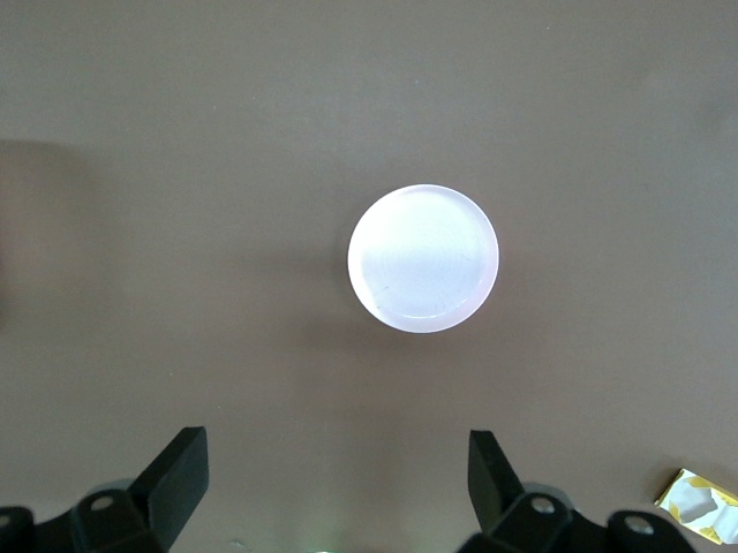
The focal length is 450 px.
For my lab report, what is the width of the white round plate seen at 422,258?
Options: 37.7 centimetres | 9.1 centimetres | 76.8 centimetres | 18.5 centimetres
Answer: 18.5 centimetres
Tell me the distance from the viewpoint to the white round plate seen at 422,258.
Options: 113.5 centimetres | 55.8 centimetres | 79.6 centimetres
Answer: 55.8 centimetres
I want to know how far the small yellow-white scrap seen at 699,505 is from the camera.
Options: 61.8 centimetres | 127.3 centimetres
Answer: 61.8 centimetres
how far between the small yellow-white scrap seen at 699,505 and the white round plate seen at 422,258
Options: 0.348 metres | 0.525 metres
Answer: 0.525 metres
